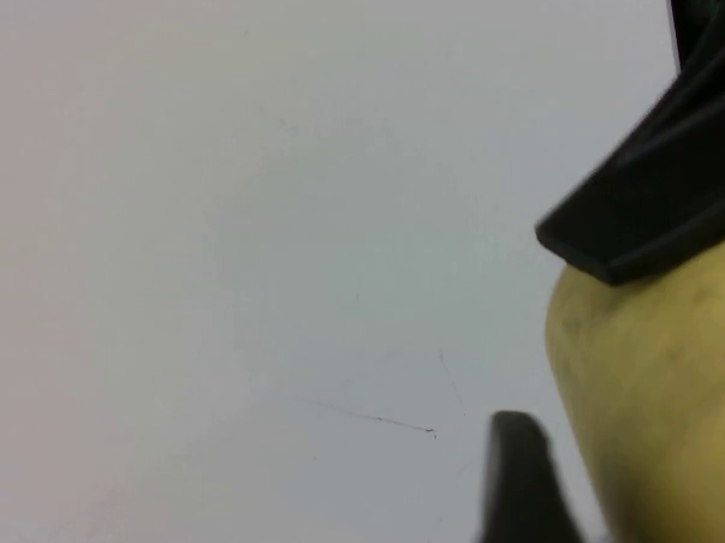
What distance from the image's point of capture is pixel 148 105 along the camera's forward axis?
0.25m

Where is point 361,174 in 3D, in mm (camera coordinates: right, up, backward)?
(0, 34, -255)

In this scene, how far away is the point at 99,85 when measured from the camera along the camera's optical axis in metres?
0.25

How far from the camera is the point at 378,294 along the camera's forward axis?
0.855 ft

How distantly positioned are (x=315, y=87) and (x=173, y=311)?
0.09 m

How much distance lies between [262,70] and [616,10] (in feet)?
0.40

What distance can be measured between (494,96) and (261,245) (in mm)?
96

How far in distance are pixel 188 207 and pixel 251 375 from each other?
64 mm

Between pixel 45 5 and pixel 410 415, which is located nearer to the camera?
pixel 45 5

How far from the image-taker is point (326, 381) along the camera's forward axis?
0.26m

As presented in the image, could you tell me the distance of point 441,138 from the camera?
254mm

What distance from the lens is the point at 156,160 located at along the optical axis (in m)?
0.25

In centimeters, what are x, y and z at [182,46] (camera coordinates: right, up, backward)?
(-6.0, 7.5, -24.6)

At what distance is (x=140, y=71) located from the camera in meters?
0.25

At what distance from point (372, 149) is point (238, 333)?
8.1 cm

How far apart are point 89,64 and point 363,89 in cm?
9.1

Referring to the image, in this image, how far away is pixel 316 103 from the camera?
0.25m

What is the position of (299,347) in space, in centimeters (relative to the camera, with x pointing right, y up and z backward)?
(-2.3, -2.8, -26.5)

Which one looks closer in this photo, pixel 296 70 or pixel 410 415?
pixel 296 70

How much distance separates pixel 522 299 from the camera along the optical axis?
10.43 inches
